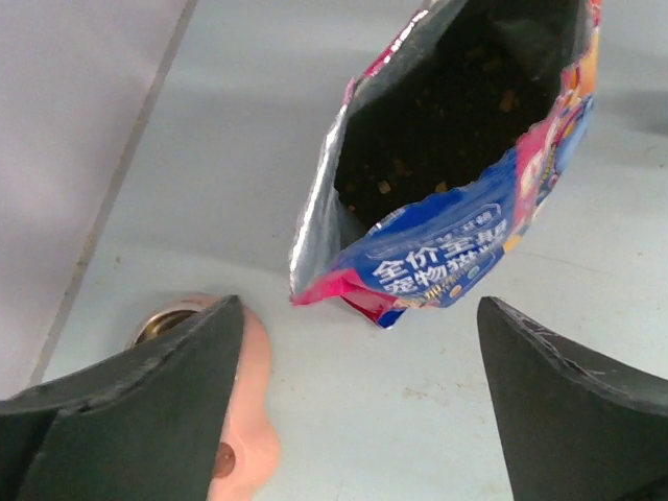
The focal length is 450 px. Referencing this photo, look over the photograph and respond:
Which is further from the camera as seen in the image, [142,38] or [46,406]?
[142,38]

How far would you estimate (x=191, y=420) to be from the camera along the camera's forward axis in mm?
106

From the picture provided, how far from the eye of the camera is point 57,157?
0.558 meters

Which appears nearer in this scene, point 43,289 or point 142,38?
point 43,289

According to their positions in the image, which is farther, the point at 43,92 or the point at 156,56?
the point at 156,56

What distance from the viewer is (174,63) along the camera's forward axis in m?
0.655

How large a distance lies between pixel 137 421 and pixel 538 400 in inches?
3.22

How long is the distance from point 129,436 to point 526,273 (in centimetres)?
45.3

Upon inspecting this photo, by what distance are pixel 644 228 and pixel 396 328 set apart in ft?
0.926

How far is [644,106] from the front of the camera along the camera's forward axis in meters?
0.475

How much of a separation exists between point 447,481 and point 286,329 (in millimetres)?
231

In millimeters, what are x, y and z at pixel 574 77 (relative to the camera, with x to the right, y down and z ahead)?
(155, -111, 276)

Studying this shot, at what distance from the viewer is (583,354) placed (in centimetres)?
9.1

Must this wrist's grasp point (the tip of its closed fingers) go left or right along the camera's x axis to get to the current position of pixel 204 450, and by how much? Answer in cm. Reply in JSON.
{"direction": "left", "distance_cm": 4.1}

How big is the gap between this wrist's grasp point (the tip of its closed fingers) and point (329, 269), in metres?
0.056

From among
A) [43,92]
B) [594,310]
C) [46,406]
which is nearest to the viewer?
[46,406]

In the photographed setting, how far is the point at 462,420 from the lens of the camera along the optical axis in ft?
1.460

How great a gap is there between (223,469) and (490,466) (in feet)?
0.856

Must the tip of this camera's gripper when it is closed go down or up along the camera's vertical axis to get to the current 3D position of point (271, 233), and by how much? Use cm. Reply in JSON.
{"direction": "up", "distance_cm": 3.9}

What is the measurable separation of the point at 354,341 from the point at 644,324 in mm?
297

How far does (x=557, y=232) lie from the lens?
46.6 cm

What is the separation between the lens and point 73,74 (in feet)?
1.812

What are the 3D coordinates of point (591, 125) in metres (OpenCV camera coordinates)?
(0.291, -0.141, 0.484)

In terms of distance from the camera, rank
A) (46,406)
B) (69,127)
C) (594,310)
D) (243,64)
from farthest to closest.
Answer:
(243,64), (69,127), (594,310), (46,406)

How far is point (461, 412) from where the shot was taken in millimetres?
447

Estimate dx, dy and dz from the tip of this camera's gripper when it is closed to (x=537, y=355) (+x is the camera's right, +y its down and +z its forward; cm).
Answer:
(3.6, 0.5, -5.4)

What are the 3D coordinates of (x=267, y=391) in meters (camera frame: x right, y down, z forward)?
(-0.072, 0.157, 0.502)
